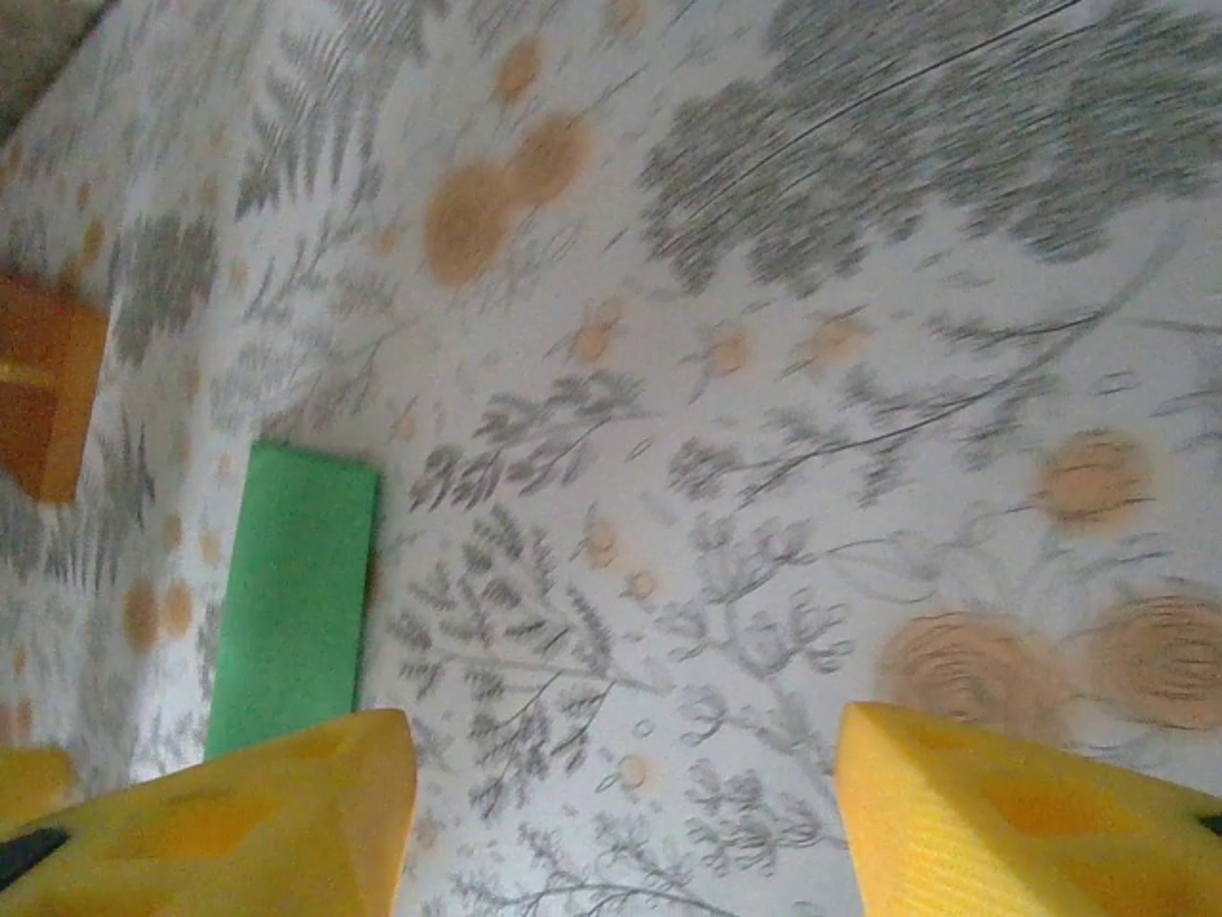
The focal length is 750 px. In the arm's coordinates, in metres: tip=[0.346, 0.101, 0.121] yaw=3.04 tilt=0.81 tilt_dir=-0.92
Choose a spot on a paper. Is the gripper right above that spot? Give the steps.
Paper: at (296, 593)
Where the gripper would land: (880, 645)
Offset right in the picture ≈ -0.227 m
Offset up in the picture ≈ 0.008 m
Picture right, in the arm's axes = (cos(yaw), sin(yaw)) = (cos(3.04), sin(3.04)) = (-0.995, 0.101)
Picture up, in the arm's axes = (-sin(yaw), cos(yaw)) = (-0.101, -0.995)
Move = offset right · picture right + offset up · picture up = -0.227 · (-0.995, 0.101) + 0.008 · (-0.101, -0.995) = (0.225, -0.031) m
New position = tip + move = (0.346, 0.101) + (0.225, -0.031) = (0.571, 0.070) m
Distance to move = √(0.225² + (-0.031)²) = 0.227 m
Lined up (within 0.02 m)? 0.227 ≥ 0.02, so no
